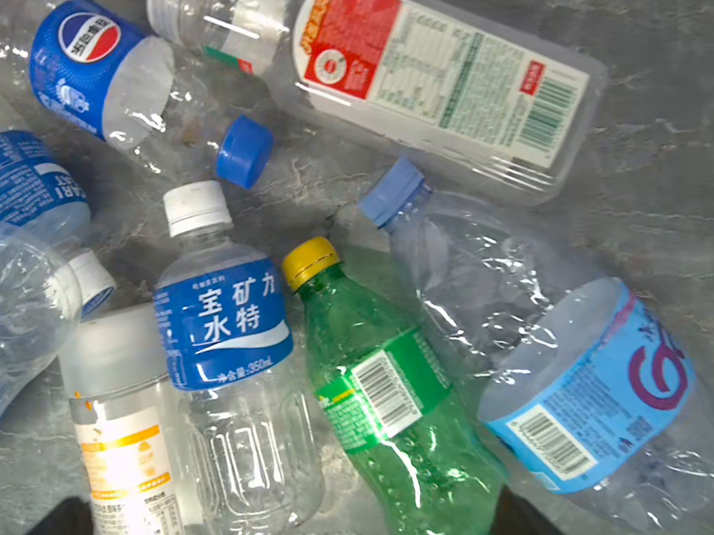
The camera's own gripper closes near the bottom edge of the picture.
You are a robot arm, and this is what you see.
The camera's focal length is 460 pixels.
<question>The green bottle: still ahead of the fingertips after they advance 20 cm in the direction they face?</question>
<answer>No.</answer>
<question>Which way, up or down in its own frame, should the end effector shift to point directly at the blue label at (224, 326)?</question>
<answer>Down.</answer>
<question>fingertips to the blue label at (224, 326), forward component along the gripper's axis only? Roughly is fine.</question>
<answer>~11 cm.</answer>
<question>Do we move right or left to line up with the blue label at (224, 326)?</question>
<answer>Left.</answer>
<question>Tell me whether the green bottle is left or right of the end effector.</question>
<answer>Right.</answer>
